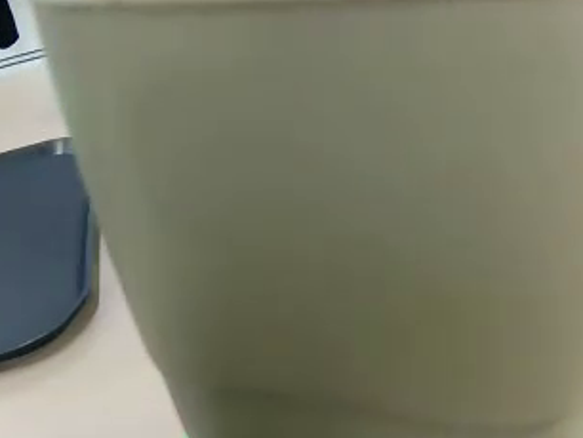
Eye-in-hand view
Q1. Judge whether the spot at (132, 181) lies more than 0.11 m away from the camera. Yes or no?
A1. No.

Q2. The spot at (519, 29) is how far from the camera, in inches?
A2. 1.8 in.

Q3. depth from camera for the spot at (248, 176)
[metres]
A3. 0.056 m.

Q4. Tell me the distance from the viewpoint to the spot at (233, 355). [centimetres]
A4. 7.1 cm.

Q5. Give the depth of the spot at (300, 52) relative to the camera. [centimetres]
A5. 4.8 cm.

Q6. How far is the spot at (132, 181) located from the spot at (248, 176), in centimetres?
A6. 1.3 cm.

